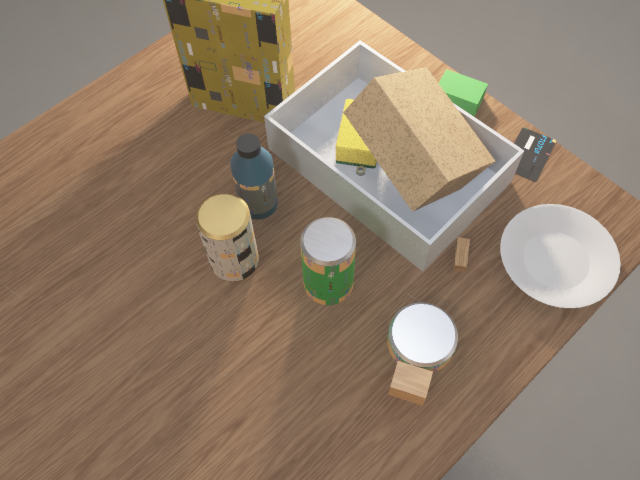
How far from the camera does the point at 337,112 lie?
1.040m

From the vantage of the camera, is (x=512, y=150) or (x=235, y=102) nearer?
(x=512, y=150)

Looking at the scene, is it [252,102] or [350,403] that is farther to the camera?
[252,102]

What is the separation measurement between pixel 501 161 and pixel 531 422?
0.739 m

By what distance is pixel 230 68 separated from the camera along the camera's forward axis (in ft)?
3.115

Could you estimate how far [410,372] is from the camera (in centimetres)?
80.7

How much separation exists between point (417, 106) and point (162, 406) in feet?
1.635

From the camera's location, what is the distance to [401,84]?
886 mm

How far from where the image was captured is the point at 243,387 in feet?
2.737

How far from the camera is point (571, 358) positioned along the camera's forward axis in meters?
1.522

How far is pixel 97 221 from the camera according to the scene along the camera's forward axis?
3.132 ft

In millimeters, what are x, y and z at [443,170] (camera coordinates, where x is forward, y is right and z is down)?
(837, 153, -86)

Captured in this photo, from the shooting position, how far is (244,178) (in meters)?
0.866

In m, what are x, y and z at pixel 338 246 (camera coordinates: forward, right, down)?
(0.790, 0.022, 0.008)

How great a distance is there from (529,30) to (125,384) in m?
1.677

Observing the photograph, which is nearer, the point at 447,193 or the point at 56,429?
the point at 56,429

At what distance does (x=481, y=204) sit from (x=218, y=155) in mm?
390
